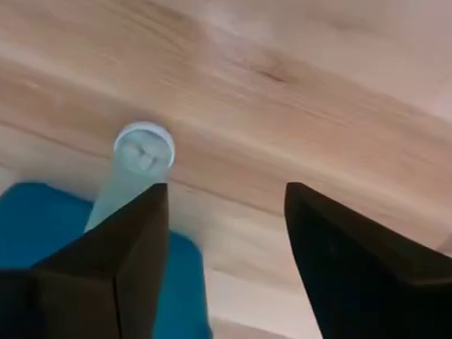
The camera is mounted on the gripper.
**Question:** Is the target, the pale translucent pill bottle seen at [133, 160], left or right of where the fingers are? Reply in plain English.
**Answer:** The side of the gripper that the pale translucent pill bottle seen at [133, 160] is on is the left.

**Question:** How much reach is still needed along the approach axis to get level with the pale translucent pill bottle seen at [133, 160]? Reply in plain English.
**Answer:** The axial distance from the jaws to the pale translucent pill bottle seen at [133, 160] is 0.057m.

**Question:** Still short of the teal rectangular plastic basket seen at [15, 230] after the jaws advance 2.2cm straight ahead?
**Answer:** Yes

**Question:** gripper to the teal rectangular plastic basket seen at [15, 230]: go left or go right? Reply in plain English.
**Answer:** Relative to the gripper, the teal rectangular plastic basket seen at [15, 230] is on the left.

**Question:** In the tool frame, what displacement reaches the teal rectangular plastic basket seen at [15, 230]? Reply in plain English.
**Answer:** Measured from the fingertips in the gripper frame, the teal rectangular plastic basket seen at [15, 230] lies 0.087m left, 0.036m down and 0.037m forward.

